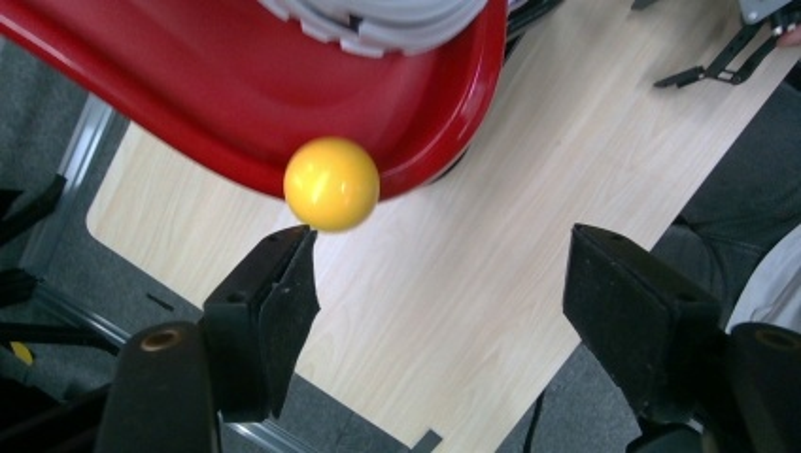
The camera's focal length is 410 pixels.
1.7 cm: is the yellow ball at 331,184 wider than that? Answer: Yes
